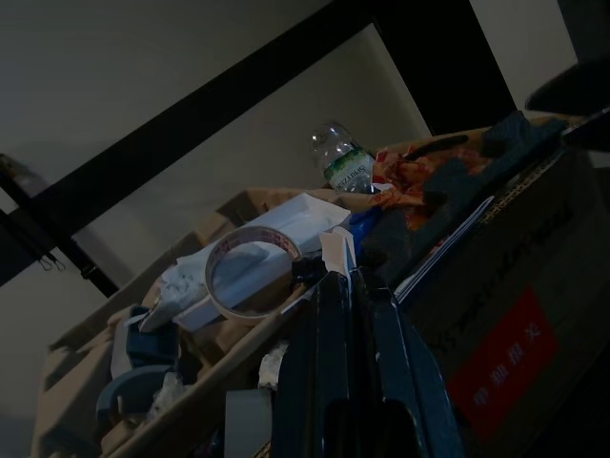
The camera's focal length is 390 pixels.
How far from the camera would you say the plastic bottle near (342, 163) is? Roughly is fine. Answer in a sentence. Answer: In this image, the depth of the plastic bottle near (342, 163) is roughly 49 centimeters.
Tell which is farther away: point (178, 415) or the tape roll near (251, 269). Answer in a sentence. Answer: Of point (178, 415) and the tape roll near (251, 269), the more remote from the camera is the tape roll near (251, 269).
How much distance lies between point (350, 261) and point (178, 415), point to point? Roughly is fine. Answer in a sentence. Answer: Between point (350, 261) and point (178, 415), the distance is 18 centimeters.
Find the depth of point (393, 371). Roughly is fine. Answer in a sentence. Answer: In camera coordinates, point (393, 371) has a depth of 7 centimeters.
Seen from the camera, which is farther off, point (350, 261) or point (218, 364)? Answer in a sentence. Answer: Out of point (350, 261) and point (218, 364), the one further from the camera is point (218, 364).
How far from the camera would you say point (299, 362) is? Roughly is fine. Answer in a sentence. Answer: In camera coordinates, point (299, 362) has a depth of 7 centimeters.
